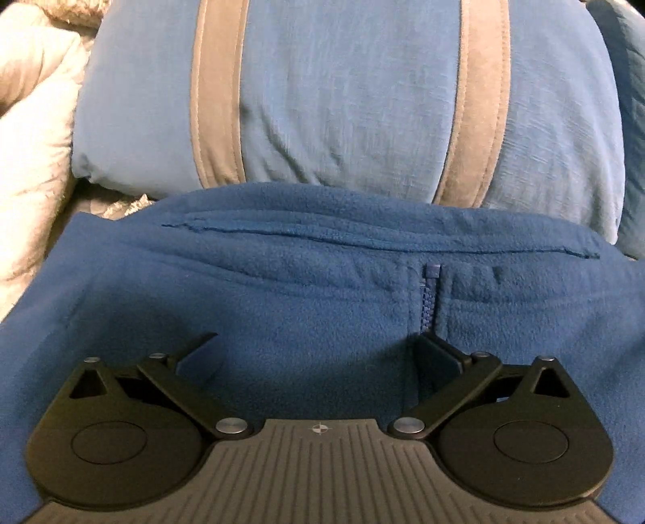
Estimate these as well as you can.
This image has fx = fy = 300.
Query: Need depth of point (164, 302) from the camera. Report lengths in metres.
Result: roughly 0.140 m
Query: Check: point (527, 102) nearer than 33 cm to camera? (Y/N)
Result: Y
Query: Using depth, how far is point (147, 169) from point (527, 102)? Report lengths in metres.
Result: roughly 0.302 m
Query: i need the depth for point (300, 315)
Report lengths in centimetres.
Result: roughly 13.6 cm
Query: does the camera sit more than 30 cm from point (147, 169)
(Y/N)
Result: N
